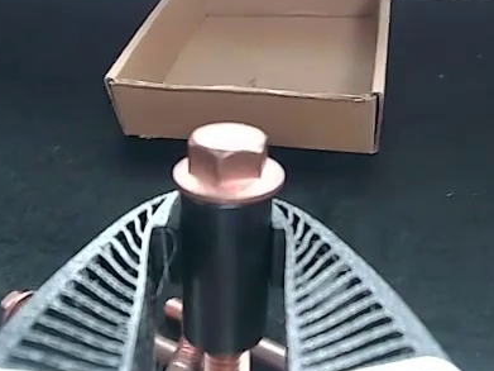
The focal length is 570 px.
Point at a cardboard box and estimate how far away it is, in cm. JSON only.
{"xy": [278, 51], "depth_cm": 43.0}
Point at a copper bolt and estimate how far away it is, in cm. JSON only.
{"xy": [228, 169], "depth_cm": 11.1}
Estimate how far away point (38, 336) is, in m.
0.087
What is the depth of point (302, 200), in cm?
30.3
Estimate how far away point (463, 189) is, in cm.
29.5
